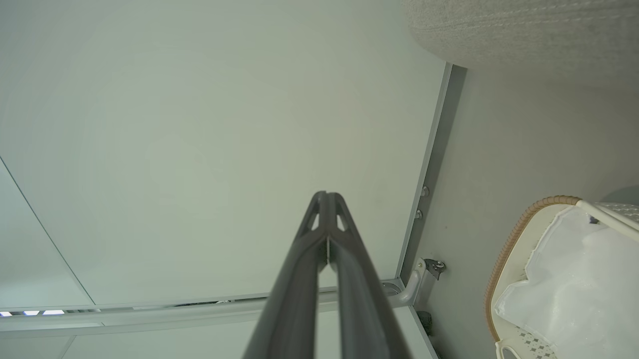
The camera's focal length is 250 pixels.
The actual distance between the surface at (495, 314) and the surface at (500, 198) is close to 26.9cm.
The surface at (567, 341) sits 35.8cm from the camera.
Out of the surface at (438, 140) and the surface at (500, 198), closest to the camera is the surface at (500, 198).
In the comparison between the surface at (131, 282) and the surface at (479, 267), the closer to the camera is the surface at (479, 267).
